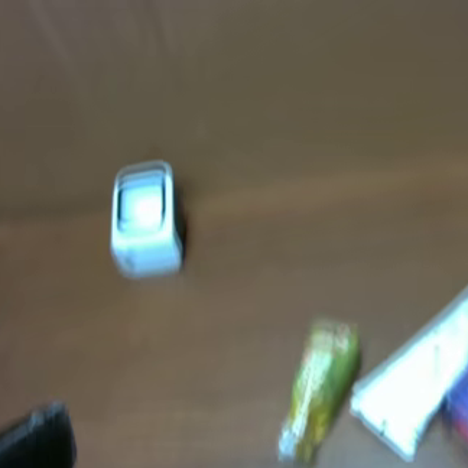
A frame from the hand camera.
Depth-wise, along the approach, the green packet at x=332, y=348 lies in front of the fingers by 34 centimetres.
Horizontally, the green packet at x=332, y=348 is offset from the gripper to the right.
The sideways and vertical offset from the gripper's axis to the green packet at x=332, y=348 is 3 centimetres to the right and 22 centimetres down.
